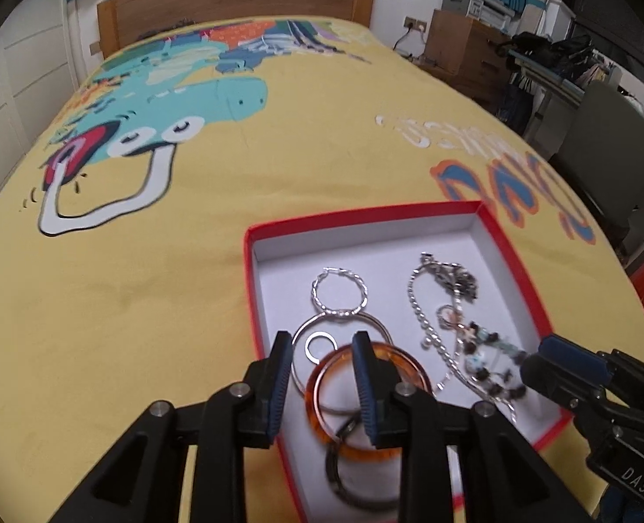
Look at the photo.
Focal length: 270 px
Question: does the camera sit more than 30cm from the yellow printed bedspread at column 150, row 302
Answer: no

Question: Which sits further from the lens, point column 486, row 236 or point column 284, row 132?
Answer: point column 284, row 132

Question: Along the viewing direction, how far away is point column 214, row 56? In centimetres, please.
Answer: 63.0

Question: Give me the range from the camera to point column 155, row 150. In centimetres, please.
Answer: 27.4

